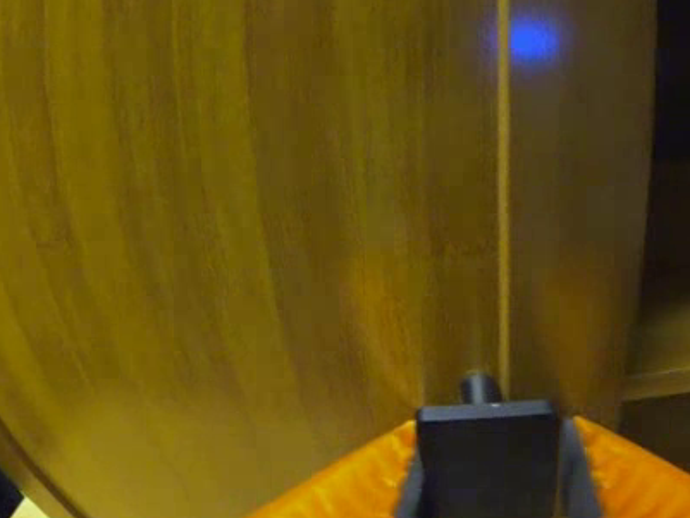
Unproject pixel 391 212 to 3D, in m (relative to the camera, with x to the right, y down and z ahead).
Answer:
(0.010, -0.011, 0.119)

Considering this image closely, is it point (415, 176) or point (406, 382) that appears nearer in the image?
point (415, 176)

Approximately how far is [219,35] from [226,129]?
0.076 feet

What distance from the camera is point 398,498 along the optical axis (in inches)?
4.24

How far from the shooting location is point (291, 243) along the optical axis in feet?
0.416

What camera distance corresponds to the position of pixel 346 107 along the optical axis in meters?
0.109

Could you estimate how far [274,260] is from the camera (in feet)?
0.426

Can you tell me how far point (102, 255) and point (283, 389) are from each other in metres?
0.063

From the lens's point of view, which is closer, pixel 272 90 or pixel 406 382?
pixel 272 90

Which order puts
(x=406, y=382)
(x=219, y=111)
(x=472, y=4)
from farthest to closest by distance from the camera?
1. (x=406, y=382)
2. (x=219, y=111)
3. (x=472, y=4)

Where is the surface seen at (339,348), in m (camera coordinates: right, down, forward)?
(-0.002, 0.026, 0.139)

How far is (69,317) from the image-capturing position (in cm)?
15.5

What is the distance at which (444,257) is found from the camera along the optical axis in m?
0.122

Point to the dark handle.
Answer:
(487, 499)

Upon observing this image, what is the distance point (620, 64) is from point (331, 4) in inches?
2.35

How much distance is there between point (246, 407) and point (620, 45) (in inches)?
5.65

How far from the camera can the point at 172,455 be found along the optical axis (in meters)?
0.178

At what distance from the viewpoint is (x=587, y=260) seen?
0.110 metres
